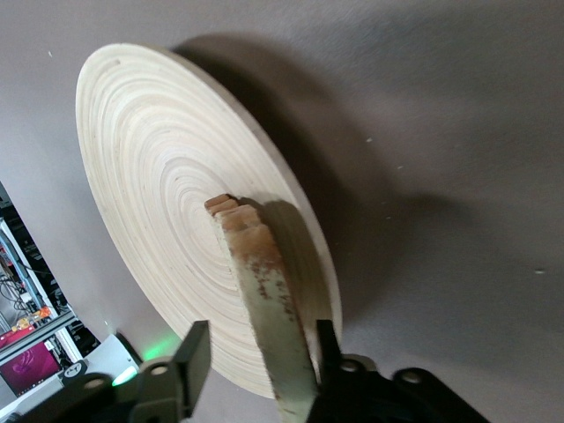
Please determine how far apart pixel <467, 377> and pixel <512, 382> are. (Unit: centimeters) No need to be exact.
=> About 2 centimeters, straight-line.
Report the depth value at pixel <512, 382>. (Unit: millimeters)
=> Its depth is about 175 millimeters.
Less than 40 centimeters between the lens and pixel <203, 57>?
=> Yes.
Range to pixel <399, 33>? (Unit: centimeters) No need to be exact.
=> Roughly 14 centimeters from the viewpoint.
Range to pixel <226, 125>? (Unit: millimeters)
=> Depth: 189 millimeters.
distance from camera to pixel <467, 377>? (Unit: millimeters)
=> Roughly 193 millimeters.
